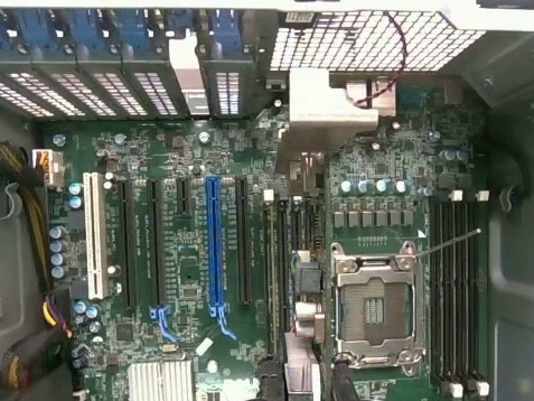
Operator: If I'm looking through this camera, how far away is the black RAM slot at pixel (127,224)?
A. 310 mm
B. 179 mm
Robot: A
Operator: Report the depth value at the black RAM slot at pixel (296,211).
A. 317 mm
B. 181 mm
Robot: A
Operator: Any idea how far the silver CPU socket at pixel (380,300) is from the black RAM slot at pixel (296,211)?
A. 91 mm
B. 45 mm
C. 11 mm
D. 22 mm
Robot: A
